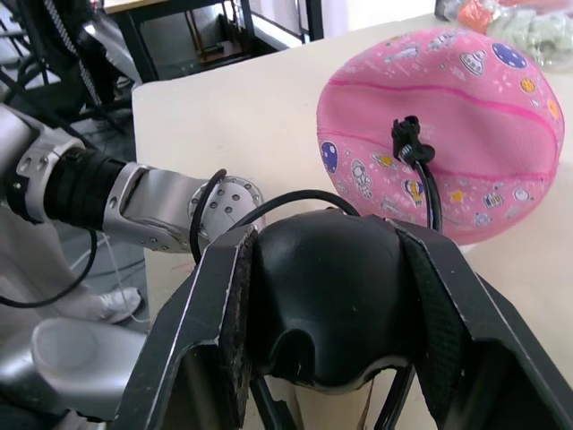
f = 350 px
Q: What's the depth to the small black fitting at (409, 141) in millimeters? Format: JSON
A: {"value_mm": 231}
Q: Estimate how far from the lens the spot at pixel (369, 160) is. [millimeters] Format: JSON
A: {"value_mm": 266}
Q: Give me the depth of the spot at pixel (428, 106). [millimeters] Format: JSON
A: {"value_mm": 254}
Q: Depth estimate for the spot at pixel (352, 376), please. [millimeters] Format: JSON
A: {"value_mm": 62}
